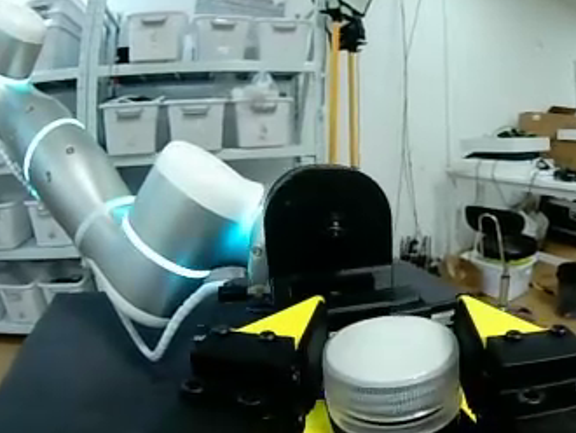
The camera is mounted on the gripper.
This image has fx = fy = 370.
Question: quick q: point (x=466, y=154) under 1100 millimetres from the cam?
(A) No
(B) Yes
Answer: (A) No

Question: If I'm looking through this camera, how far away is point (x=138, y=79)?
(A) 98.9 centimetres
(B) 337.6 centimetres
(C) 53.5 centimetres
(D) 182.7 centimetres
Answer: (D) 182.7 centimetres

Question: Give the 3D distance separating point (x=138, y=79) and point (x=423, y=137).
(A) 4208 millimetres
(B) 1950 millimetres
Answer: (B) 1950 millimetres

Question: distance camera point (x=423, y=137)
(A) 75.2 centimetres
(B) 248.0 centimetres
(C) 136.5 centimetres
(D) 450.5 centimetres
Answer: (B) 248.0 centimetres

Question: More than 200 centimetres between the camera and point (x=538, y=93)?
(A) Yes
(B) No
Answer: (A) Yes

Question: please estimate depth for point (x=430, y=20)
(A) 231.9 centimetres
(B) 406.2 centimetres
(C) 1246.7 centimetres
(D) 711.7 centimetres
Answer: (A) 231.9 centimetres

